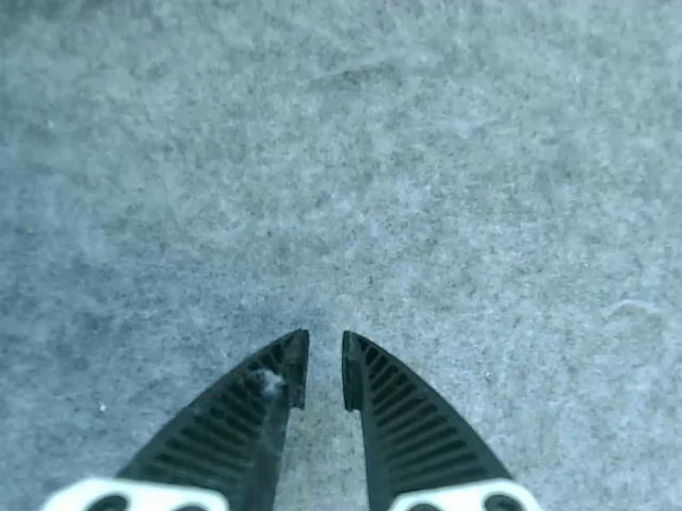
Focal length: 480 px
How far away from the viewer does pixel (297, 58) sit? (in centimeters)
16.8
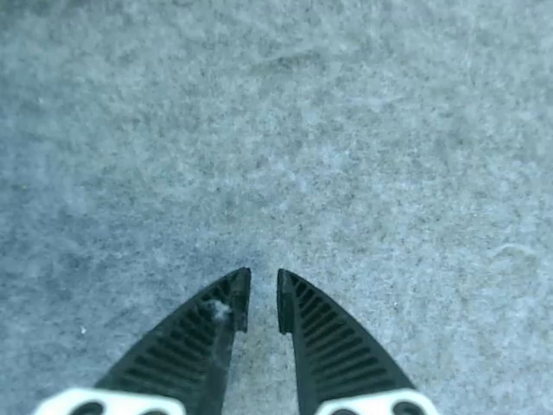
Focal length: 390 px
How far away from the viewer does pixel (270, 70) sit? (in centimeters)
17.0
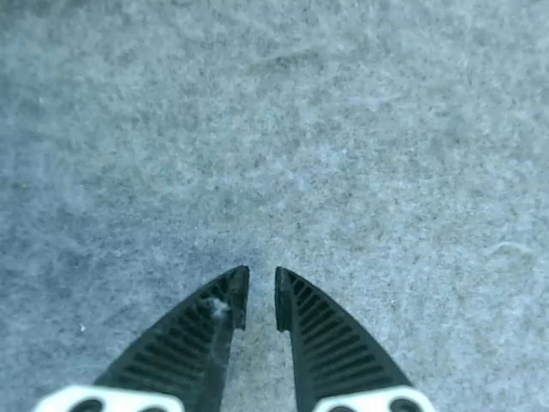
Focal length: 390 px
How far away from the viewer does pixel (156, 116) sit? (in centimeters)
15.8
